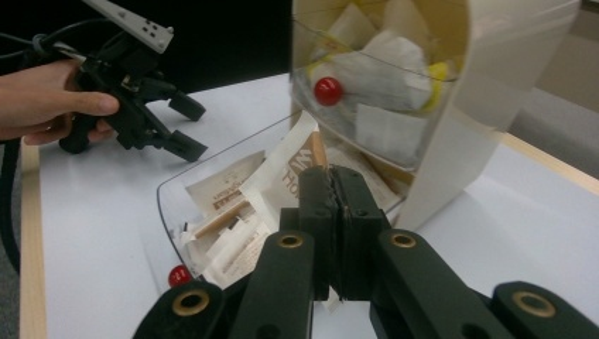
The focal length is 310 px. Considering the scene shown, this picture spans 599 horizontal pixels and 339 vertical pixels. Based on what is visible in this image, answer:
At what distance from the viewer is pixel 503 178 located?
34.5 centimetres

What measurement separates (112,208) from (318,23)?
23.9 centimetres

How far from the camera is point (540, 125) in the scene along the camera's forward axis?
5.558 ft

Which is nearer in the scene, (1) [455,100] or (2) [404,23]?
(1) [455,100]

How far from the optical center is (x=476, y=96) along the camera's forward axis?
169 millimetres

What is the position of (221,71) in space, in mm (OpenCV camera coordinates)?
(-125, -161, 497)

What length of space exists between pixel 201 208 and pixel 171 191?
0.030m

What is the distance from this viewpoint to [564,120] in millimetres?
1738

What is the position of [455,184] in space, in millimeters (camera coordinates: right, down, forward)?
(135, 12, 262)

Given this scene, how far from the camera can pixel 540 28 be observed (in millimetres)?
176

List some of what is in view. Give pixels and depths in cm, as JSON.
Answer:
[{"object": "red knob", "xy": [328, 89], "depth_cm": 17.9}, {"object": "drawer", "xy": [165, 197], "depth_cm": 22.3}]

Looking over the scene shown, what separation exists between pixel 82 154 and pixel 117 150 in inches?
1.38

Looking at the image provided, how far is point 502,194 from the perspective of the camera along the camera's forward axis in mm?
325

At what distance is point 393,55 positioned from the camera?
155 millimetres

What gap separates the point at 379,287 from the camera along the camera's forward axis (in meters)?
0.075

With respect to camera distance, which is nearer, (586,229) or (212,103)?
(586,229)

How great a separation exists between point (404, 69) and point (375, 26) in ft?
0.291

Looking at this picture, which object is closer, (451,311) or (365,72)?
(451,311)
